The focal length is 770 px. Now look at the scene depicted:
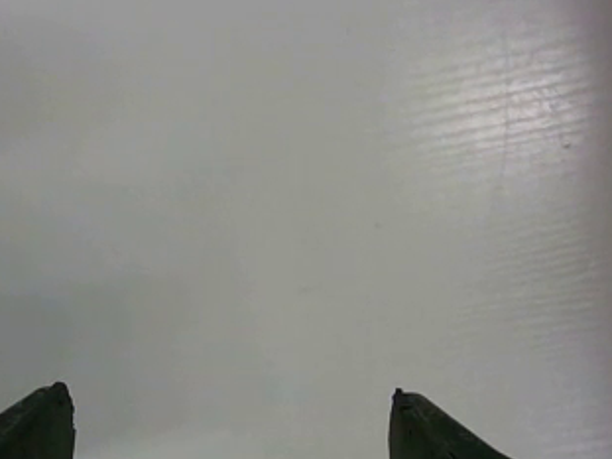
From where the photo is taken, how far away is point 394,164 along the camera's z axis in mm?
278

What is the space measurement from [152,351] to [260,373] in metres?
0.042

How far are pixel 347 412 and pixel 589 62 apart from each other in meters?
0.151

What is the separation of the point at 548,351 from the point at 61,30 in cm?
20.9

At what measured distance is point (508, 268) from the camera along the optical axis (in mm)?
284

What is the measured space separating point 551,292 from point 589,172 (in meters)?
0.045

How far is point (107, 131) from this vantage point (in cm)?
27.3

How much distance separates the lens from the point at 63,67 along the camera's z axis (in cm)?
27.0

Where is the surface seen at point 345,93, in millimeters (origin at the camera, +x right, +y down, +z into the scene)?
(13, -46, 274)

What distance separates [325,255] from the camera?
28.2 centimetres

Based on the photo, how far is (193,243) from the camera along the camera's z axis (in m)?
0.280

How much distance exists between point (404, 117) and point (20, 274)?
0.150 metres

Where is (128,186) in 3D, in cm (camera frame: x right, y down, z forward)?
(-6.3, -1.5, 27.6)

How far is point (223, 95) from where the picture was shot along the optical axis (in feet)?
0.895

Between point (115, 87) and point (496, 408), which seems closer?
point (115, 87)

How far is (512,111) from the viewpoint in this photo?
27.7 centimetres

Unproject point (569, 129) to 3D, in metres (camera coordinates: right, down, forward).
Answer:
(0.092, -0.034, 0.278)

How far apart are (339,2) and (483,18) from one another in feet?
0.161

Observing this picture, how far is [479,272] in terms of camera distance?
284mm
